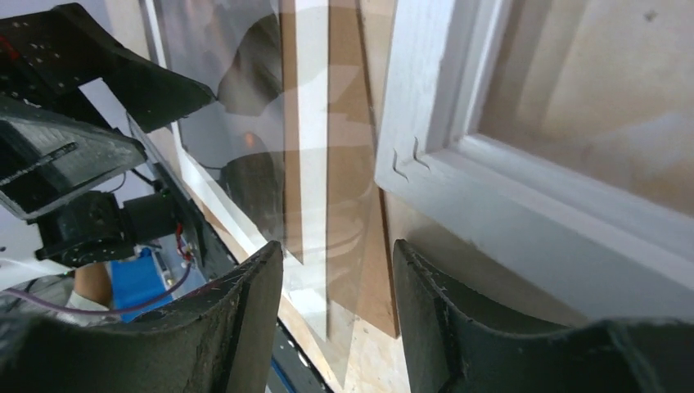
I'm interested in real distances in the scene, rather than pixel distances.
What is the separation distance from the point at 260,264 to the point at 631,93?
0.105 meters

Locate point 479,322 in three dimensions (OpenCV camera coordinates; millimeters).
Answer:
(26, 24, 68)

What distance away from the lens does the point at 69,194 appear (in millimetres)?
203

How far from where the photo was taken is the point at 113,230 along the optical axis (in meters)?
0.422

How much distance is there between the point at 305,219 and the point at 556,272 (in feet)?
0.497

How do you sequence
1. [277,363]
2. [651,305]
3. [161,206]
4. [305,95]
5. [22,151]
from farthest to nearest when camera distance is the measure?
[161,206]
[277,363]
[22,151]
[305,95]
[651,305]

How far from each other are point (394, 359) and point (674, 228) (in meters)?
0.144

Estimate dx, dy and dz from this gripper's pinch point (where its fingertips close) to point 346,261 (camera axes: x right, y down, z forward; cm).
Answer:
(0.4, 1.3, 3.8)

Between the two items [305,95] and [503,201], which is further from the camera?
[305,95]

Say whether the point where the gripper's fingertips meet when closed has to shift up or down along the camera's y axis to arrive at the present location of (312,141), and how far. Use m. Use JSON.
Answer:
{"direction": "up", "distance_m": 0.049}

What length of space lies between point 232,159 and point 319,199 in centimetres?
12.2

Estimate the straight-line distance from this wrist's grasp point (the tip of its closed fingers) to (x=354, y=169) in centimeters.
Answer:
3.5

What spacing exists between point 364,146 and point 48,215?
434 mm

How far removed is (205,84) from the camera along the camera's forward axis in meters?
0.264

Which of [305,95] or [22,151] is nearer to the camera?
[305,95]

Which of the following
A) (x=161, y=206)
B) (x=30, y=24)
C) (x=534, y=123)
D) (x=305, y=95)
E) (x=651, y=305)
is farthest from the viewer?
(x=161, y=206)

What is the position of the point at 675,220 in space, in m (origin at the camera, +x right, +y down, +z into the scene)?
(0.061, 0.004, 0.065)

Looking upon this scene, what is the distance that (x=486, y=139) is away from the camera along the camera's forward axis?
0.291 ft

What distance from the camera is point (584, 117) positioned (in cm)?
8.3

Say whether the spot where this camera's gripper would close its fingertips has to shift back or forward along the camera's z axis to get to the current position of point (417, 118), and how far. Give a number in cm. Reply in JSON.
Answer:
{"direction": "back", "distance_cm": 5.7}

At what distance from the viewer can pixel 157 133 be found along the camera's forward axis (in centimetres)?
49.3

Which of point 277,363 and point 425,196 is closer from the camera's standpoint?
point 425,196

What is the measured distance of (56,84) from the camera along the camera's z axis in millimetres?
237

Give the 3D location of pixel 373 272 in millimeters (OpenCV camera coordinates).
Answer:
(13, 35, 171)

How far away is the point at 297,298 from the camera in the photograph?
10.03 inches

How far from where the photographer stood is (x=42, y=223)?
1.310 ft

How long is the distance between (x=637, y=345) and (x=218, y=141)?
0.973ft
